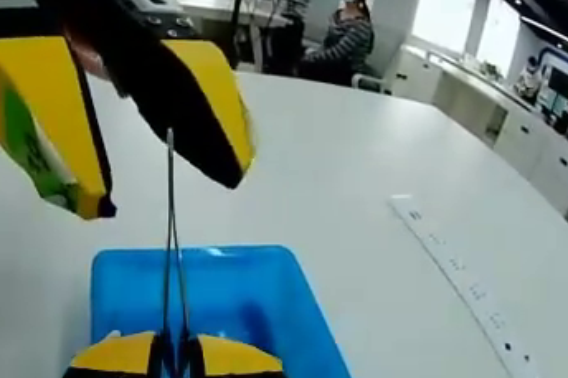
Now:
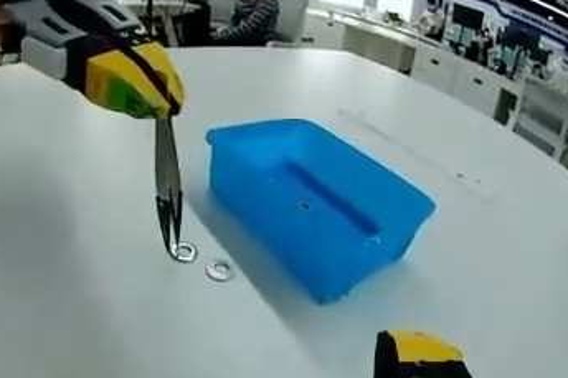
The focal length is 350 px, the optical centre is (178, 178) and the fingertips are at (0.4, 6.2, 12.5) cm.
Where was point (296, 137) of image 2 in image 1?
[269, 275]
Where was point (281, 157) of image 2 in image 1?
[239, 299]
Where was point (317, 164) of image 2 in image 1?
[284, 322]
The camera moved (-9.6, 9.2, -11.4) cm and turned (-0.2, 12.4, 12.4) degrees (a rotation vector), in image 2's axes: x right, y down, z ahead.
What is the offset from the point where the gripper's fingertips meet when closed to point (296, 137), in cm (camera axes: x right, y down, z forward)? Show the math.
Match in image 1: (269, 275)
Lens distortion: small
With the camera's turn undone = (269, 275) rotated by (0.2, -12.4, -12.4) degrees = (209, 257)
Shift in y = 257 − 137 = 120 px
Pixels from centre = 257 − 178 = 79 px
Depth = (focal length × move down − pixels from centre × move ahead) / shift = (350 × 9.2 − 79 × (-11.4)) / 120 = (3220 − (-900.6)) / 120 = 4120.6 / 120 = 34.3 cm
Right of the camera ≈ 12.1 cm
Down from the camera ≈ -4.2 cm
Offset = (right, down, depth) − fingertips = (12.1, -4.2, 34.3) − (0.4, 6.2, 12.5) = (11.7, -10.4, 21.8) cm
Between the fingers? no
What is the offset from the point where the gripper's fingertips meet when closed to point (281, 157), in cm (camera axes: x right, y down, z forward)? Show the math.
Match in image 1: (239, 299)
Lens distortion: small
With the camera's turn undone = (239, 299) rotated by (0.2, -12.4, -12.4) degrees = (187, 288)
Shift in y = 288 − 157 = 131 px
Pixels from centre = 288 − 178 = 110 px
Depth = (focal length × move down − pixels from centre × move ahead) / shift = (350 × 9.2 − 110 × (-11.4)) / 131 = (3220 − (-1254)) / 131 = 4474 / 131 = 34.2 cm
Right of the camera ≈ 10.4 cm
Down from the camera ≈ -2.1 cm
Offset = (right, down, depth) − fingertips = (10.4, -2.1, 34.2) − (0.4, 6.2, 12.5) = (10.0, -8.3, 21.7) cm
Between the fingers? no
